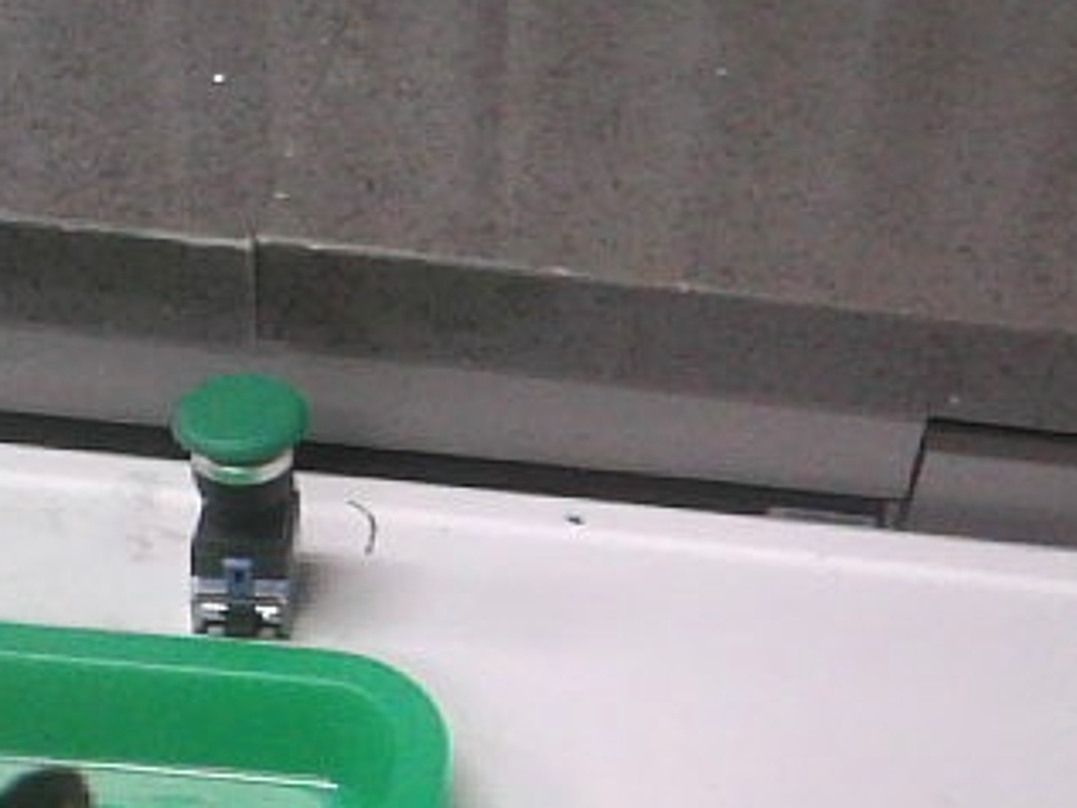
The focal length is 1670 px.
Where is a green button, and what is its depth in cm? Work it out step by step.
Pixel: (243, 421)
Edges: (175, 421), (305, 421)
Span in pixels = 305 - 175 = 130 px
Actual span ≈ 3.6 cm
Depth = focal length * actual span / span in pixels = 1670 * 3.6 / 130 = 46.2 cm
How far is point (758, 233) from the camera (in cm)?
56.2
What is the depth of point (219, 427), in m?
0.48
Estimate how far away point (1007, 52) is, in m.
0.71
